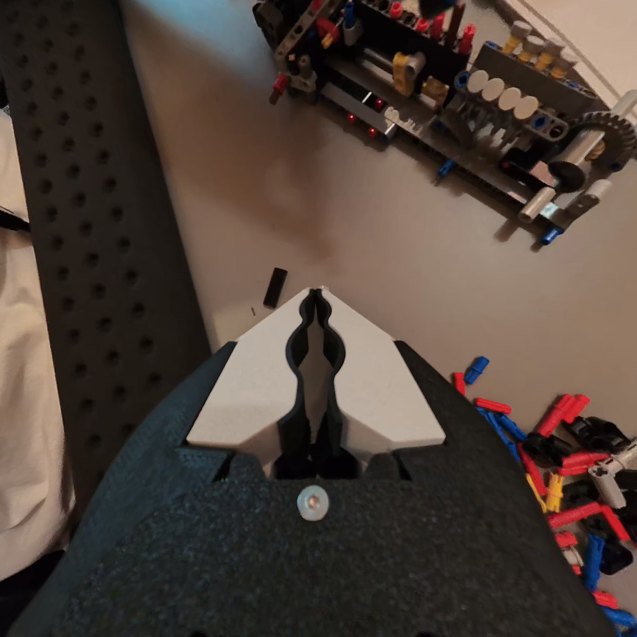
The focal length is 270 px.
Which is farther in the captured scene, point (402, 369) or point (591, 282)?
point (591, 282)

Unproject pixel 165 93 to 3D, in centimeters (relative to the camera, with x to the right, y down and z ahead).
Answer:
(-11.2, -16.5, 19.6)

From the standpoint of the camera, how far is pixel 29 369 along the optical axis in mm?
196

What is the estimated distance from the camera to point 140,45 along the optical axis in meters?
0.205

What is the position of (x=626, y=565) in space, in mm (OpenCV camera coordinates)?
(136, 109, 118)

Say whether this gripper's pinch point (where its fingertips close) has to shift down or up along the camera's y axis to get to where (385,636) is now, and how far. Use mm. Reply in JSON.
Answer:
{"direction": "down", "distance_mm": 58}

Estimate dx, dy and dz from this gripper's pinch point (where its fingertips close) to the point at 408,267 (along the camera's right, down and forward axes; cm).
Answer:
(5.2, -1.4, 0.1)

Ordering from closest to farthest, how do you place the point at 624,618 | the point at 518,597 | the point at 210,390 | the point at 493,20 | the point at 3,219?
the point at 518,597 → the point at 210,390 → the point at 624,618 → the point at 493,20 → the point at 3,219

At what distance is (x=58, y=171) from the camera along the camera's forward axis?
18.0 cm

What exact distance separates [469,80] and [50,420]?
32.6 cm

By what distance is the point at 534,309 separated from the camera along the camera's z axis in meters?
0.138

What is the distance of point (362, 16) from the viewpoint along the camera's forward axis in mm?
143

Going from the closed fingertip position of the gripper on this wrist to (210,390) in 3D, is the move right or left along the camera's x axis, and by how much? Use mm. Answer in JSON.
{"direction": "left", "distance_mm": 30}

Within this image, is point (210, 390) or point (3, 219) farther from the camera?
point (3, 219)

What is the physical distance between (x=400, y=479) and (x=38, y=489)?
297 millimetres

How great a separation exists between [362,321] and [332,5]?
186mm

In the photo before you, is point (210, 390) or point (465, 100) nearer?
point (210, 390)

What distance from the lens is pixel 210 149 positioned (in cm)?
18.4

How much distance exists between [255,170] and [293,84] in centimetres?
5.4

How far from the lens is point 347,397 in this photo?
7.5 centimetres

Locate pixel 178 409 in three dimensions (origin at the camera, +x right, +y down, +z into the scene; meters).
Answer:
(-0.037, 0.024, 0.071)

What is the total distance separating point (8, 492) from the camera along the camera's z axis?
0.201 meters

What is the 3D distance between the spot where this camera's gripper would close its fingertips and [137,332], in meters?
0.108

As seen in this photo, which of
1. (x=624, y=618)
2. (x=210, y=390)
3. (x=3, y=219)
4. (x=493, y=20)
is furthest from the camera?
(x=3, y=219)

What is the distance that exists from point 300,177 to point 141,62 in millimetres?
165

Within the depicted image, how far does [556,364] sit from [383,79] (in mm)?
191

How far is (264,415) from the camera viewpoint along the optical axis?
7.0 centimetres
